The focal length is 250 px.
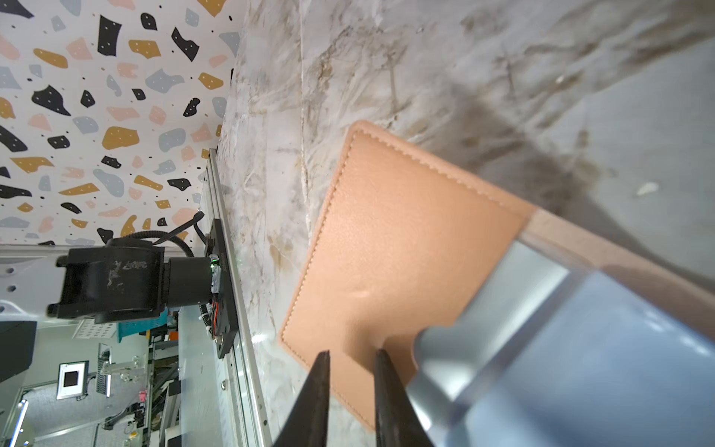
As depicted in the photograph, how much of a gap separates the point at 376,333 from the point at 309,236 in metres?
0.10

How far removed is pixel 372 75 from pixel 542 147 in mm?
99

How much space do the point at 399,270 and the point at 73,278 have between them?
34.1cm

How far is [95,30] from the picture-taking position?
15.33 inches

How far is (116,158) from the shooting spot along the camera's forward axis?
498 millimetres

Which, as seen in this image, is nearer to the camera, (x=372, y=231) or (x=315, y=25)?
(x=372, y=231)

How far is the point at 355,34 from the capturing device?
6.22 inches

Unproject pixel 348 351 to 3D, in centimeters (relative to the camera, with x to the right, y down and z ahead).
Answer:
(-0.2, 4.9, 10.1)

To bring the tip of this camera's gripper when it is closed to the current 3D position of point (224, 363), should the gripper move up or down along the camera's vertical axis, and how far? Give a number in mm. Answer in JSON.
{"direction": "down", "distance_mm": 119}

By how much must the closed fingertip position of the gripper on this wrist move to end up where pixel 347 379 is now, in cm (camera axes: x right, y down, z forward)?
(-0.1, 1.1, 0.9)

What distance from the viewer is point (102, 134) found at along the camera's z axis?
46.5 centimetres

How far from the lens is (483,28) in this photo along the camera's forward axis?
0.307 feet

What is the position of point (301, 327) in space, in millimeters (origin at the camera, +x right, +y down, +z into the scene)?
(-24, 45, 114)

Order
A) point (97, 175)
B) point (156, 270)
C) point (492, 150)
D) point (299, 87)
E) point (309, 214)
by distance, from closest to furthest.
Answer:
point (492, 150) → point (309, 214) → point (299, 87) → point (156, 270) → point (97, 175)

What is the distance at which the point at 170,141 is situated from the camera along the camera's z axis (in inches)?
20.41

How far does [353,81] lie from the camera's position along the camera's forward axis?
0.16 metres

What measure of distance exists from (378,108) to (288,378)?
191 millimetres

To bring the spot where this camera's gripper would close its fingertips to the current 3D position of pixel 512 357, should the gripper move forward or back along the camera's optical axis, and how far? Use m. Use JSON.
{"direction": "back", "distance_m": 0.025}

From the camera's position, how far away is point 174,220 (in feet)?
2.07

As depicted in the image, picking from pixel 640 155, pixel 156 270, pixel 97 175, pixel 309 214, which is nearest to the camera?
pixel 640 155

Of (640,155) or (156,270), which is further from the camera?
(156,270)

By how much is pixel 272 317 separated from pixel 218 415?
0.22m

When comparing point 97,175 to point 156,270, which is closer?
point 156,270

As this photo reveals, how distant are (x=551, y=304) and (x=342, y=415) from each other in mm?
126

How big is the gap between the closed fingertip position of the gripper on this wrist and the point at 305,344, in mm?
28

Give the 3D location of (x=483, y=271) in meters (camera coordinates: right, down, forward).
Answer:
(0.037, 0.013, 0.071)

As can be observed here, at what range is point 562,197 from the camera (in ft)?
0.24
